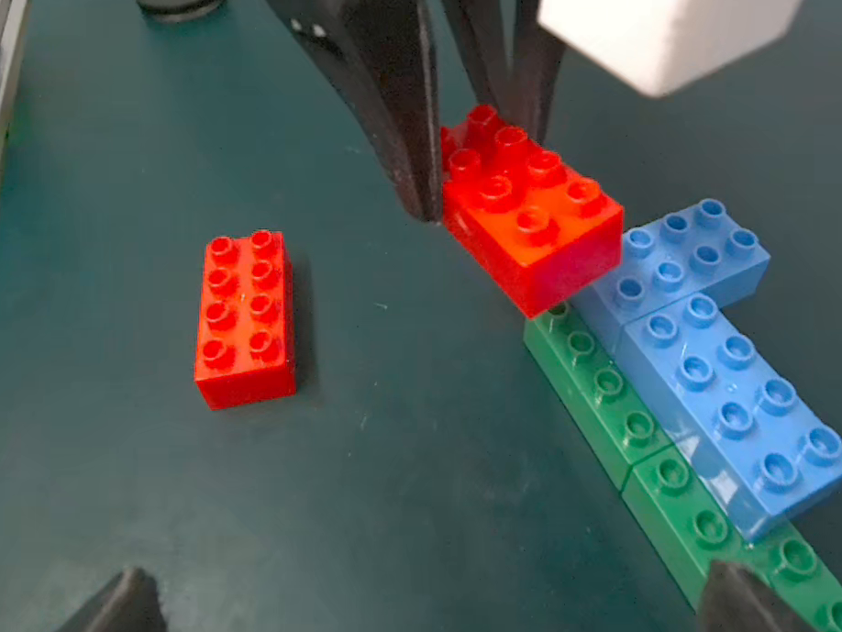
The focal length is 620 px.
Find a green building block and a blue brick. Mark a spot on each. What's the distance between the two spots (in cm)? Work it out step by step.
Green building block: pixel (687, 526), depth ≈ 18.8 cm
Blue brick: pixel (766, 457), depth ≈ 17.5 cm
Offset in the image plane ≈ 2.9 cm
Depth offset = 18.8 - 17.5 = 1.3 cm
Distance = √(offset in the image plane² + depth offset²) = √(2.9² + 1.3²) = 3.2 cm
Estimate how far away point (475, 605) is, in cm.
18.9
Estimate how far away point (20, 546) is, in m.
0.202
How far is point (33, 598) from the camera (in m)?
0.192
